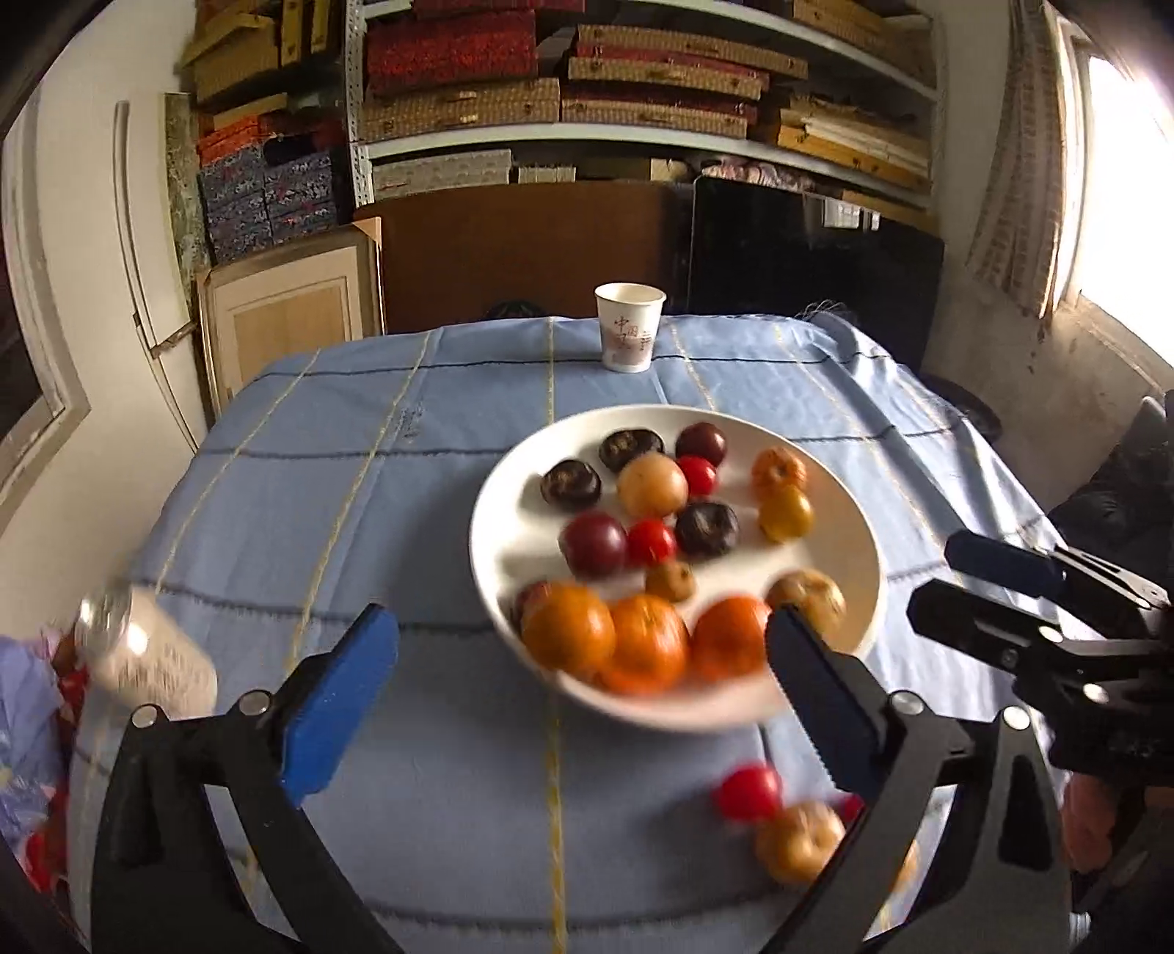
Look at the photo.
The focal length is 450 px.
Comparing closeness to the camera, which of these claims is a mistake: the orange @ [569, 630] is nearer or the paper cup is nearer? Return JSON.
Answer:
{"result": "the paper cup is nearer"}
With only the camera's flash lighting them and equally reflective surfaces, which should I tell someone will look dimmer, the paper cup or the orange @ [569, 630]? Return JSON.
Answer:
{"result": "the paper cup"}
Starting a slow downward pan at the top of the picture, which would a viewer see before the other: the paper cup or the small brown fruit @ [670, 580]? Return JSON.
Answer:
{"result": "the paper cup"}
